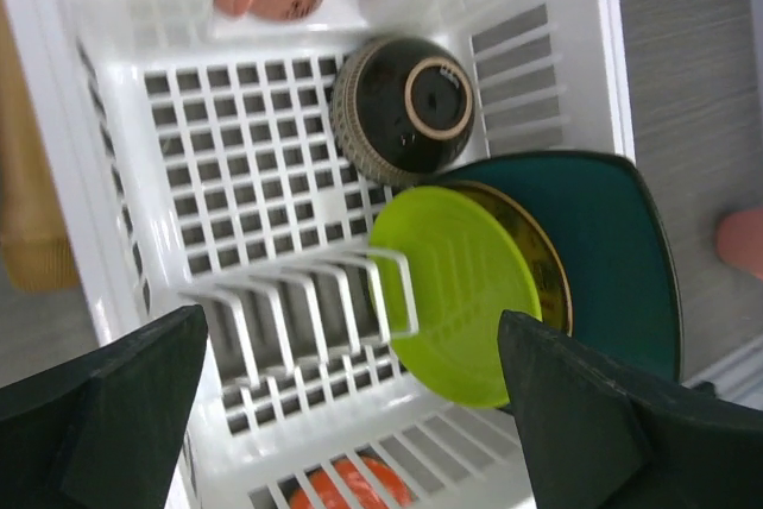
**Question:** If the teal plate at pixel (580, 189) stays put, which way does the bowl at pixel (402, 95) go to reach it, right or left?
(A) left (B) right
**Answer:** B

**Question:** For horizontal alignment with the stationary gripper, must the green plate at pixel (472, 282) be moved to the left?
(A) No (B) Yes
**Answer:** B

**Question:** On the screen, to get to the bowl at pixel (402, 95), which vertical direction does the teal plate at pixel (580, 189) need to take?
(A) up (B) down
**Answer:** A

